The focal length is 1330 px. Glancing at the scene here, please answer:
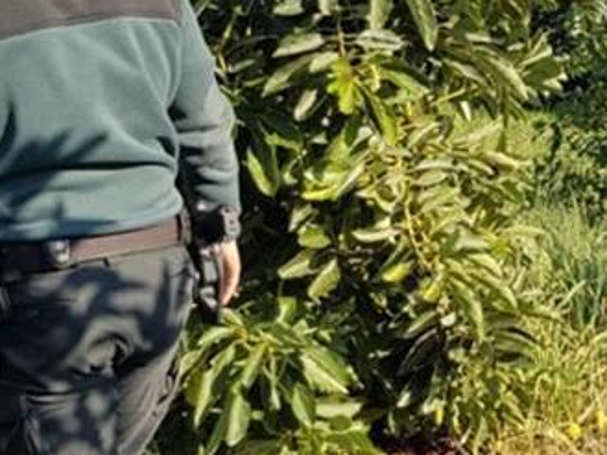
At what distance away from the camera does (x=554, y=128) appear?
691cm

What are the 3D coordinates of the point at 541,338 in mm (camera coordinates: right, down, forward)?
(763, 355, 4239)

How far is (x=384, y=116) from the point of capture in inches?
129

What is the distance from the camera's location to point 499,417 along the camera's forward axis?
4.06 m

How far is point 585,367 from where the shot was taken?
4351mm

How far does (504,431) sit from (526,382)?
17 centimetres

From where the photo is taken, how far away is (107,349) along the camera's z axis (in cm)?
273

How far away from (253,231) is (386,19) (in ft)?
2.27

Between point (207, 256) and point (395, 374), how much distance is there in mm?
1115

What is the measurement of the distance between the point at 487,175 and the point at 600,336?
0.98 metres

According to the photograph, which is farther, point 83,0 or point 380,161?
point 380,161

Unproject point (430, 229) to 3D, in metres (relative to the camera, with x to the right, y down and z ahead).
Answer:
(0.34, 0.00, 3.57)

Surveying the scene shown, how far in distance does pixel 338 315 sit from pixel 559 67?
95 centimetres

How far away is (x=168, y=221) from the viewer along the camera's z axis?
2.84 metres

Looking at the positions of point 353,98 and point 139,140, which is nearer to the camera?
point 139,140

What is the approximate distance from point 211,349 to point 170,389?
0.33 m

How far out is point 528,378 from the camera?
4.11 meters

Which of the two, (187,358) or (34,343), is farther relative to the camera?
(187,358)

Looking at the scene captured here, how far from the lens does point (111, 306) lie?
106 inches

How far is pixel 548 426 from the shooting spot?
413cm

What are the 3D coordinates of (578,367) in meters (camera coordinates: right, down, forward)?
(0.90, 0.46, 4.35)
